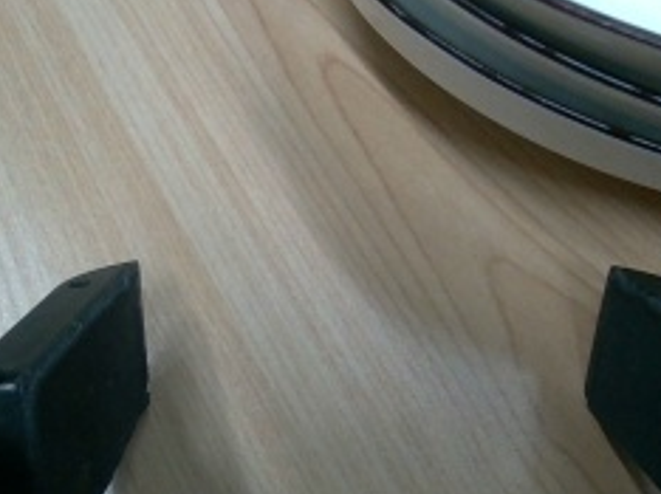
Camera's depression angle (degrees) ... 60
